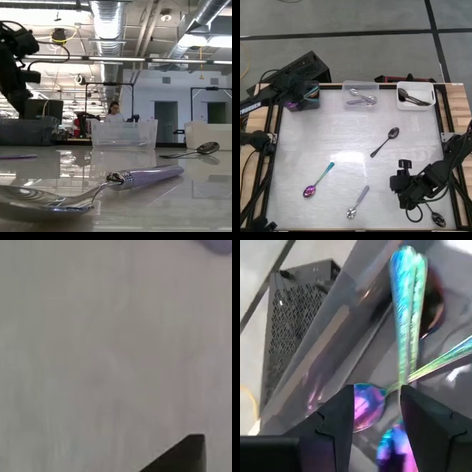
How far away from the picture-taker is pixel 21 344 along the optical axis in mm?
237

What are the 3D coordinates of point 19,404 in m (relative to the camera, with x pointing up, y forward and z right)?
(-0.023, 0.232, -0.043)

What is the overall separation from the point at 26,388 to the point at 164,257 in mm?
91

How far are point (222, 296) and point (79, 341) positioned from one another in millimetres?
72

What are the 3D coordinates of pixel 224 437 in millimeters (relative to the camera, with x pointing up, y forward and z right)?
(-38, 212, 51)

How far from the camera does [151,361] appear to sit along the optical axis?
224 mm

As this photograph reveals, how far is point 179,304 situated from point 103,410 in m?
0.06

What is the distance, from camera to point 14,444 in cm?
22.9

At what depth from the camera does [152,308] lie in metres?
0.23

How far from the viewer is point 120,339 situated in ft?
0.75

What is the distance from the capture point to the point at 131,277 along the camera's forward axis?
0.763 feet

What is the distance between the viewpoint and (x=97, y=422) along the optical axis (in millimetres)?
224

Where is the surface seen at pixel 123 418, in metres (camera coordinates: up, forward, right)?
(-0.029, 0.222, 0.004)

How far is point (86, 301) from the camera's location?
235 mm

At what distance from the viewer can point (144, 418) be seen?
220 millimetres
